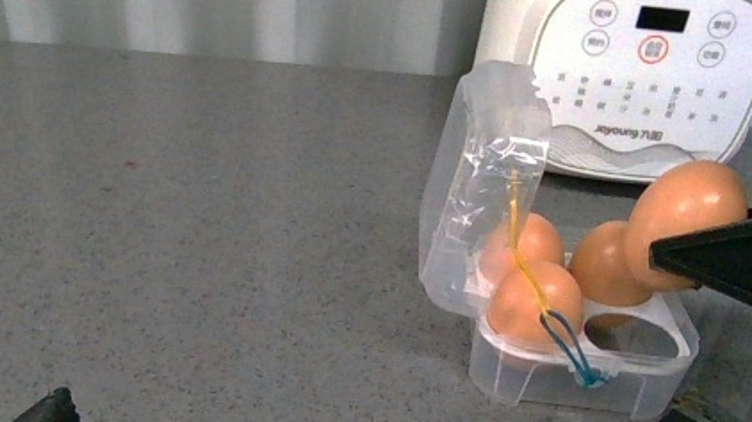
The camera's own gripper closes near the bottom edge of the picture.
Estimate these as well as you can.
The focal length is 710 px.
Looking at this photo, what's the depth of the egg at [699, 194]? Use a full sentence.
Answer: The distance between the lens and the egg at [699, 194] is 28.8 cm.
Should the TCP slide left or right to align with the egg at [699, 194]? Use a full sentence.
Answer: Relative to the gripper, the egg at [699, 194] is on the right.
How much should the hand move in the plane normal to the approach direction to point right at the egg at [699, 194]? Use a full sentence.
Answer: In the gripper's own frame, pointing the fingers straight at the egg at [699, 194] calls for a shift of 15.2 cm to the right and 4.9 cm down.
